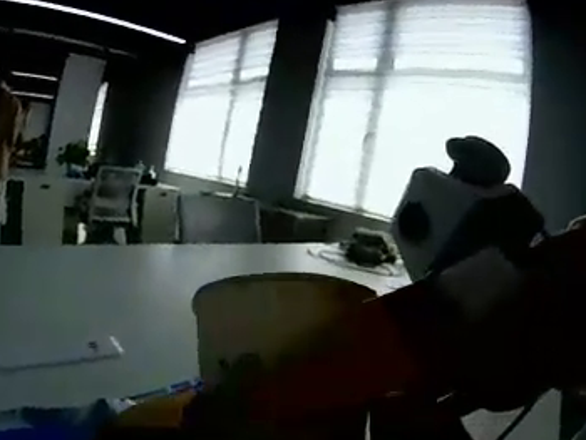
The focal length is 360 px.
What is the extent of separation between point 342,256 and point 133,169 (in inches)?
96.98

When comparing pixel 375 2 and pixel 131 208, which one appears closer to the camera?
pixel 375 2

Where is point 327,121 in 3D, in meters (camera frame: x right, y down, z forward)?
(0.292, -0.840, 2.923)

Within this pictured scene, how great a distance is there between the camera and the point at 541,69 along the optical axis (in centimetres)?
162.1

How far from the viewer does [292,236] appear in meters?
2.455

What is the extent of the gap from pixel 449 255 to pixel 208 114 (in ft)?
13.768

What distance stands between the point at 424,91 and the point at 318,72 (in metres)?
1.006

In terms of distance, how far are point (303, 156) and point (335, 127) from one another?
0.368m

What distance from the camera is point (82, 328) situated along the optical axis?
1.551ft

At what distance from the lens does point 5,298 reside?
1.546 ft

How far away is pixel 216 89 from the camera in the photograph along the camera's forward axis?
3.936 metres

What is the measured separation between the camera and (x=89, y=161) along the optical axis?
3.288m

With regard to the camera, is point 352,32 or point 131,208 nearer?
point 352,32

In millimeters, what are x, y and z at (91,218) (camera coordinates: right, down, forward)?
(-1883, -37, 2932)

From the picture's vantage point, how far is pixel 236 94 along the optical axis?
3.715 metres

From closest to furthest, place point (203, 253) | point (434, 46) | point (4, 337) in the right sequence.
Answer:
point (4, 337) → point (203, 253) → point (434, 46)

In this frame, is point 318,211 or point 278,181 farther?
point 278,181

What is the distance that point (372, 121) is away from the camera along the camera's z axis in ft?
8.591

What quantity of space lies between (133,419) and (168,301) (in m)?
0.630

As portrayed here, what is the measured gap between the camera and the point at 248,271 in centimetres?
101.1

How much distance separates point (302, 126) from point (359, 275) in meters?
2.047

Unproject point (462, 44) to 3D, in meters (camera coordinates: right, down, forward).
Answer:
(1.209, -1.269, 2.096)

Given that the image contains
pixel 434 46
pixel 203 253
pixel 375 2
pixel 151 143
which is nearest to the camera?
pixel 203 253
